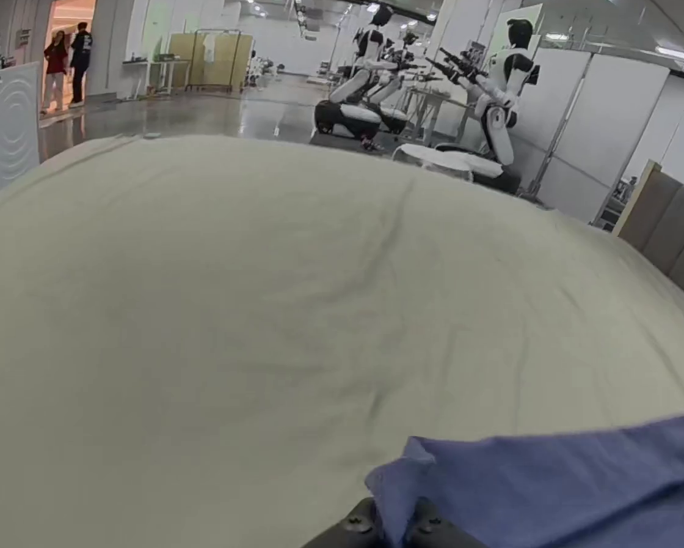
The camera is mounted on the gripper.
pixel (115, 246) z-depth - 38.6 centimetres
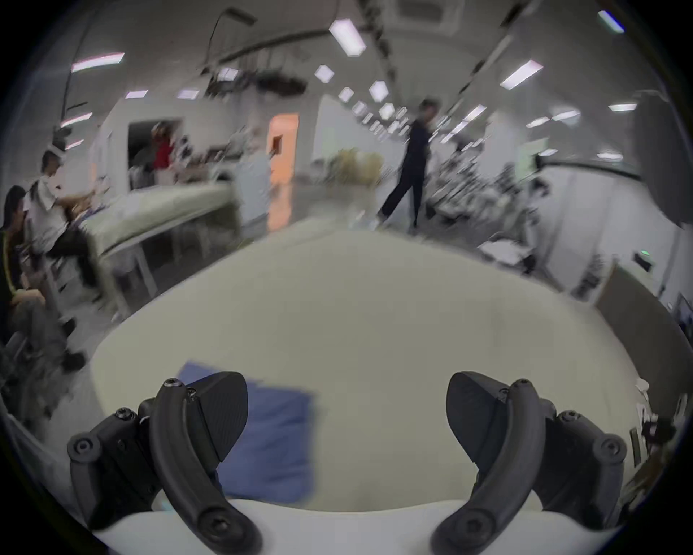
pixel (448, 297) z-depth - 63.6 centimetres
